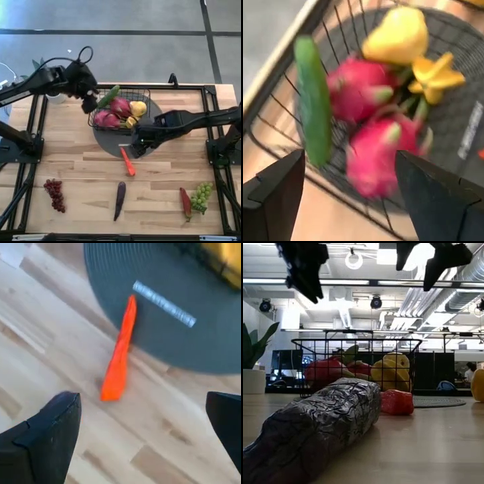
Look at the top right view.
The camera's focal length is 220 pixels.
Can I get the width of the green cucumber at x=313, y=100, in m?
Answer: ~0.039m
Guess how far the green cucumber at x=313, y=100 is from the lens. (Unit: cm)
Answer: ~27.0cm
